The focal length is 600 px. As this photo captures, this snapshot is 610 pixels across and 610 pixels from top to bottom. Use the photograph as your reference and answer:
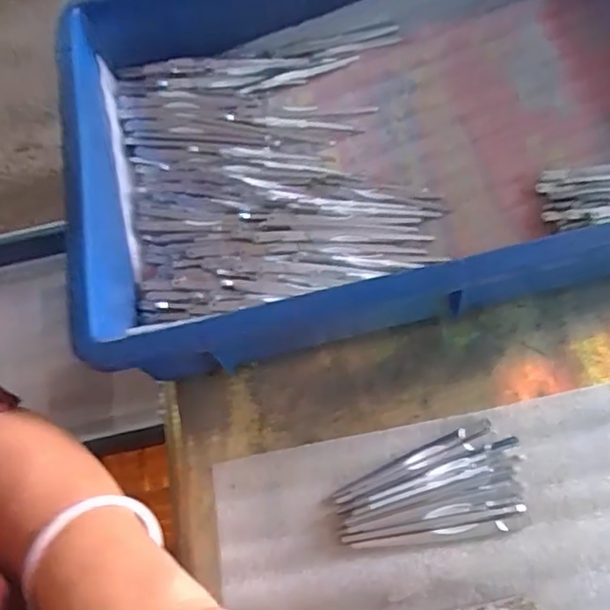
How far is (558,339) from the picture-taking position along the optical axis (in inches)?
14.49

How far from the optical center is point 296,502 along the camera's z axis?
1.142 ft

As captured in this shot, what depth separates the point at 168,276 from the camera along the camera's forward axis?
0.42 meters

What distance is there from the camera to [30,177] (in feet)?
4.39

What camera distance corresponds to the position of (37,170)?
1.35 metres

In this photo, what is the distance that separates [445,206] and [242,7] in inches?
8.42

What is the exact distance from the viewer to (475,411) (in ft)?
1.17

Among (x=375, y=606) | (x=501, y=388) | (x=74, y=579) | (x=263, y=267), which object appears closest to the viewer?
(x=74, y=579)

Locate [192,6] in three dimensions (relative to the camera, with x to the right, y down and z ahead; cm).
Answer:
(-7.8, -21.3, 48.3)

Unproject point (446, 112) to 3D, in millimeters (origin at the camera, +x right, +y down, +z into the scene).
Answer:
(107, -140, 462)

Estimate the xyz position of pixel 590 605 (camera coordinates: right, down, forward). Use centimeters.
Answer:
(15.2, 15.9, 29.0)

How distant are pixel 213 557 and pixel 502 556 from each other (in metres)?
0.17

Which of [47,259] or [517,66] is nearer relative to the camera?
[517,66]

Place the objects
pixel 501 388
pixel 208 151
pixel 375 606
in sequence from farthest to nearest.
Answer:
pixel 208 151
pixel 501 388
pixel 375 606

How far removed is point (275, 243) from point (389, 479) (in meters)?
0.17

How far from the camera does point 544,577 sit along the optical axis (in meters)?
0.30

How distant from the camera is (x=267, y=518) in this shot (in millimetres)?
347

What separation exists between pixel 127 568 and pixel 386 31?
438 mm

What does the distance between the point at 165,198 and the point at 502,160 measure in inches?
9.43

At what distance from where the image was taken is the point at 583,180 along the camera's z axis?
39.8 centimetres

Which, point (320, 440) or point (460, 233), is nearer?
point (320, 440)

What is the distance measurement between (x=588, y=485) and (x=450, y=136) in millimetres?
265
